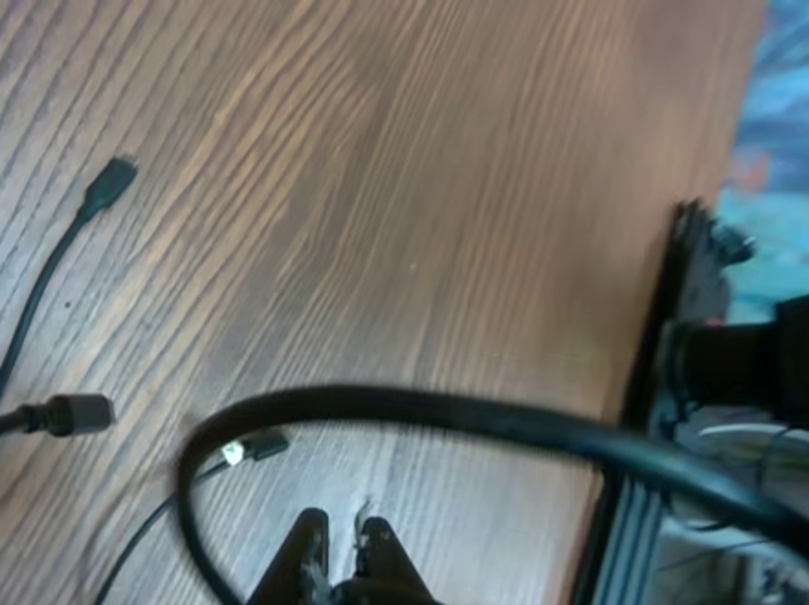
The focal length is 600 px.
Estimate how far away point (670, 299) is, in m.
0.486
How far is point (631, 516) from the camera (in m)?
0.442
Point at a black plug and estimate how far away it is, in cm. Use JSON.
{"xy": [116, 176], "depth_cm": 27.1}
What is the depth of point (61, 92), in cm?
26.2
